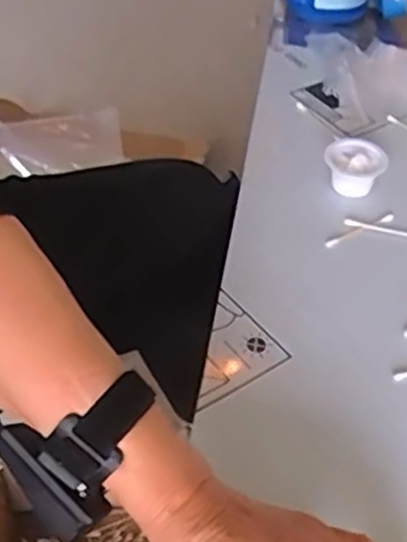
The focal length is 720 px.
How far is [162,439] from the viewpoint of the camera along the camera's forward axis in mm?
363

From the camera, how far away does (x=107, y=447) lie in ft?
1.139

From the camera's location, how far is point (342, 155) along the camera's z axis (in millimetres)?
647

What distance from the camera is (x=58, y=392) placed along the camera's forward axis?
0.351 metres

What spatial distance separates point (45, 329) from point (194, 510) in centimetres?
11.4

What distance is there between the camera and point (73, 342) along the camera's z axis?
35.8 cm

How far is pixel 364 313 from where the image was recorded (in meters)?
0.544

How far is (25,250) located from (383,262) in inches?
12.60

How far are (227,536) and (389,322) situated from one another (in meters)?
0.257

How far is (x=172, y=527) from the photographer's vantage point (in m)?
0.343

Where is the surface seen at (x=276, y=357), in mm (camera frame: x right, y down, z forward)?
(52, 62, 510)

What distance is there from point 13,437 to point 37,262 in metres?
0.097

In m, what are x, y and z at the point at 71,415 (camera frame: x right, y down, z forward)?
(-0.065, 0.071, 0.354)

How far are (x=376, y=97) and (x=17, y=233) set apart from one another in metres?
0.486

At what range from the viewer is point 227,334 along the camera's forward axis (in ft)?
1.715

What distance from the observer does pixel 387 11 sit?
2.802 feet

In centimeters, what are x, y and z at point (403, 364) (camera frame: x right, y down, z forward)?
(14.3, 6.7, 50.3)
